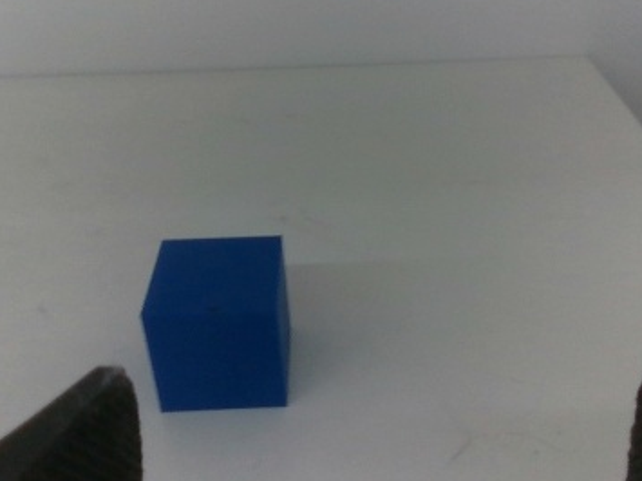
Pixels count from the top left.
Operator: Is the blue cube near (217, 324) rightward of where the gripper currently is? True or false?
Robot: False
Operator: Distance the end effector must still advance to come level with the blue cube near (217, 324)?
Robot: 0.164m
